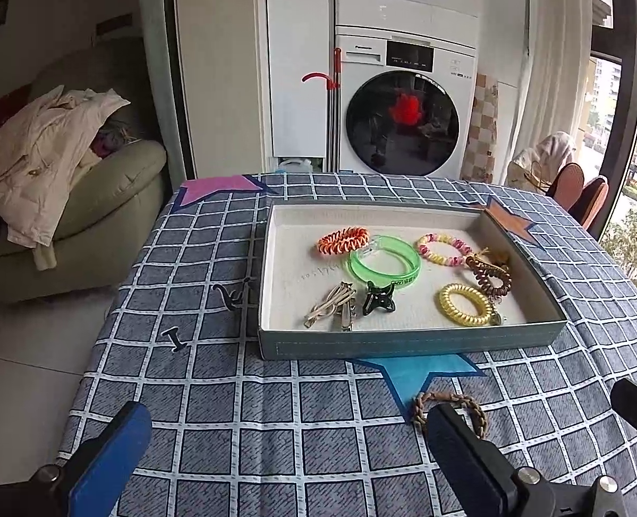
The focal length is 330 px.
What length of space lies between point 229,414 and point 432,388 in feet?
0.510

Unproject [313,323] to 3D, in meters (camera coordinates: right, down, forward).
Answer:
(-0.004, 0.056, 0.279)

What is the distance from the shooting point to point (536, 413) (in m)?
0.208

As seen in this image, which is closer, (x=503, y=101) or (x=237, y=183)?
(x=237, y=183)

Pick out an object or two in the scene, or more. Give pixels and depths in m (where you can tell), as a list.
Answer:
- green bangle (383, 263)
- teal tray (410, 343): 0.243 m
- braided brown bracelet (448, 399)

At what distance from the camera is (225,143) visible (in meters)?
1.071

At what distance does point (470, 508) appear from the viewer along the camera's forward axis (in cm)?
6.3

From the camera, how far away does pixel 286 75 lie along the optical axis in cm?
120.6

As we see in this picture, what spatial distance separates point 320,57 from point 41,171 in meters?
1.086

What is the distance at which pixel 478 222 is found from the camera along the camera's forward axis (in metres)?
0.420

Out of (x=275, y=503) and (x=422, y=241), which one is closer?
(x=275, y=503)

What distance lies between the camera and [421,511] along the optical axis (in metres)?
0.152

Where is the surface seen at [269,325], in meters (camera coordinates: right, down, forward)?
(-0.042, 0.057, 0.275)

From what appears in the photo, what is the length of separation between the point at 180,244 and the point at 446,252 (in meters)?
0.326

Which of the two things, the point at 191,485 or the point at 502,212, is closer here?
the point at 191,485

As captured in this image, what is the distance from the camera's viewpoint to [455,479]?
0.245 ft

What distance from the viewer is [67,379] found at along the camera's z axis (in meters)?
0.770

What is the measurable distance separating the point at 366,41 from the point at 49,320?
5.439 feet
